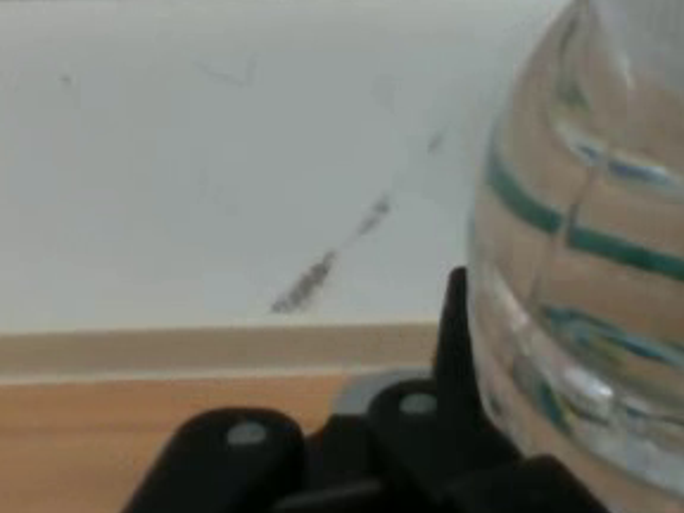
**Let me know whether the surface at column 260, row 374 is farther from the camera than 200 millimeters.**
yes

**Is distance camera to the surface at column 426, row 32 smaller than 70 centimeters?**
yes

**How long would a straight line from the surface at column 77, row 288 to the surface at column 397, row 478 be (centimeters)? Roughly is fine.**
22 centimeters

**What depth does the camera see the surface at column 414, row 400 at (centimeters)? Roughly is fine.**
15 centimeters

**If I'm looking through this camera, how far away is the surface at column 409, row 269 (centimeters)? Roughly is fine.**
34 centimeters

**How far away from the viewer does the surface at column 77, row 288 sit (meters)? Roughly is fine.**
0.35 meters

